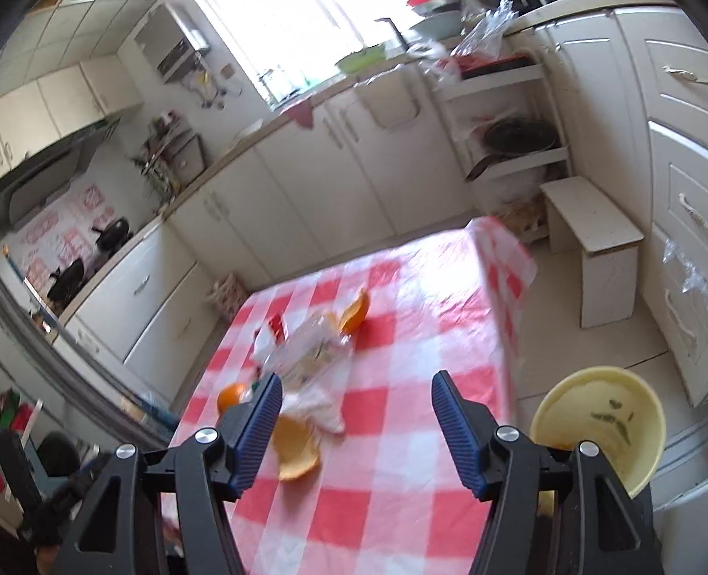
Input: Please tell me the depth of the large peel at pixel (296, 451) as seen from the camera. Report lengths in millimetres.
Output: 265 millimetres
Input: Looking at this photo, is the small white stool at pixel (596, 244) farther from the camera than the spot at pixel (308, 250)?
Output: nope
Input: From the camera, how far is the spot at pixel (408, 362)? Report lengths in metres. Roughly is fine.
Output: 0.31 metres
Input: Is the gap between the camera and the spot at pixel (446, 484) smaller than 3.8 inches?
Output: nope
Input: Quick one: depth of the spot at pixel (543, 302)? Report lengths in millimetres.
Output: 735 millimetres
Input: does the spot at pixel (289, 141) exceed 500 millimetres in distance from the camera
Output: yep
